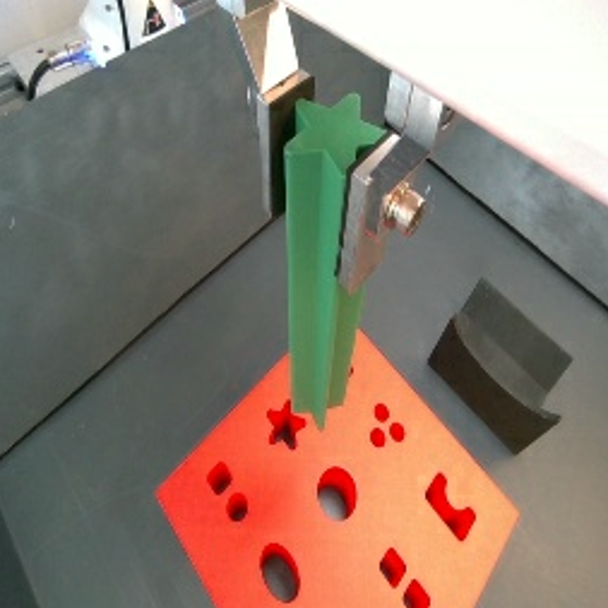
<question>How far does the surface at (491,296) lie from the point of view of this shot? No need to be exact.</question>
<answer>46 centimetres</answer>
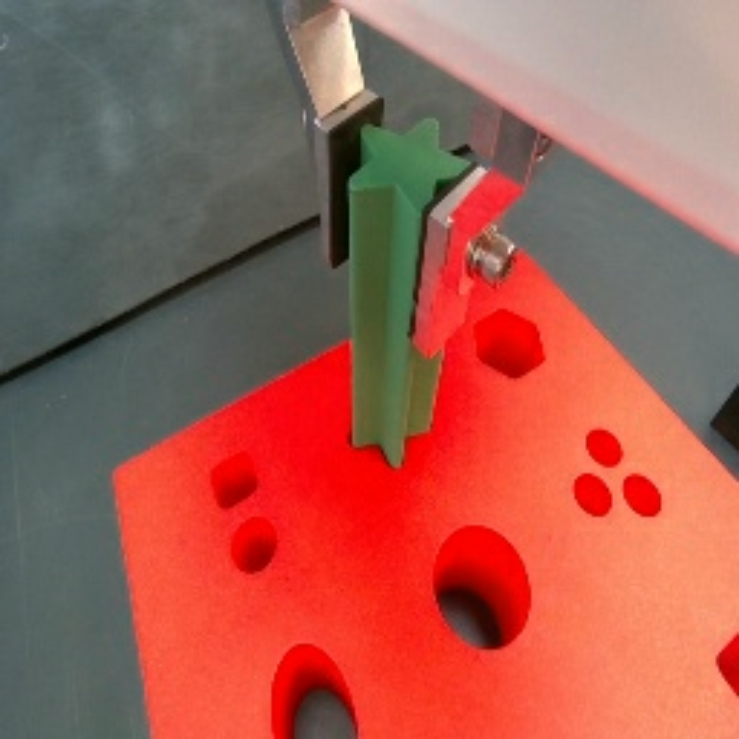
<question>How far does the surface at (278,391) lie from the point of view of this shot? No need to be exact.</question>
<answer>21 centimetres</answer>
